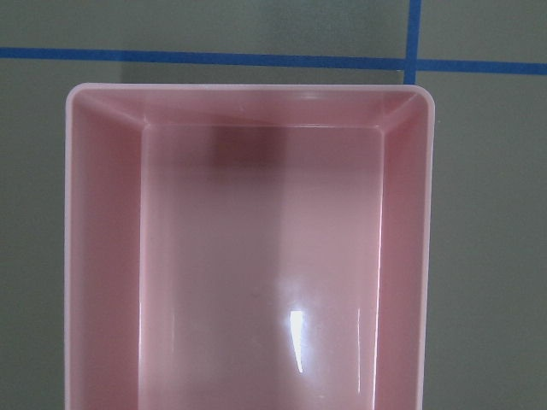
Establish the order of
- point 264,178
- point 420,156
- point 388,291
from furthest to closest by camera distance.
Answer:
point 264,178 > point 388,291 > point 420,156

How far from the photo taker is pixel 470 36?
347 millimetres

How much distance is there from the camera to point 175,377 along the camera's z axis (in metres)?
0.375

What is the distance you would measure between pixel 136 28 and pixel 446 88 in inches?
11.34

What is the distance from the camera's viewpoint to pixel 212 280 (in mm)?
369

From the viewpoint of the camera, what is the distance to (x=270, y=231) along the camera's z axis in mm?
364

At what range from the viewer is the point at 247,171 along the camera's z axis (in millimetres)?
363

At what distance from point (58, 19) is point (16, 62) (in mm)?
58

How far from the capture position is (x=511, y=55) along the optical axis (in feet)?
1.133

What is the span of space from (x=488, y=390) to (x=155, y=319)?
31.4cm

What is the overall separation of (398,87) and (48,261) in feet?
1.150

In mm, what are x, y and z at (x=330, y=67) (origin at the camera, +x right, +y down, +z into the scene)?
(50, -123, 357)

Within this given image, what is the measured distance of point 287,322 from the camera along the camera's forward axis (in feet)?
1.198

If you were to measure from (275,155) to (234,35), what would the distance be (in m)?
0.116

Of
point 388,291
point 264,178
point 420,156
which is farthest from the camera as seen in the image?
point 264,178

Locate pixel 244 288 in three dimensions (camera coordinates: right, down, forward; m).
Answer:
(-0.028, 0.079, 0.367)

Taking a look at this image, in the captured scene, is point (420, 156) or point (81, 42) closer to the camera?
point (420, 156)

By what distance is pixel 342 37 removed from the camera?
13.97 inches

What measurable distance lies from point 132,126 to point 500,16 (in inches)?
13.30

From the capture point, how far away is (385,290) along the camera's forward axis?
0.345 meters

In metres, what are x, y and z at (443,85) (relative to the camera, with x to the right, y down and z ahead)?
(0.150, -0.105, 0.350)

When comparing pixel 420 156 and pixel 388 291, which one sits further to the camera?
pixel 388 291
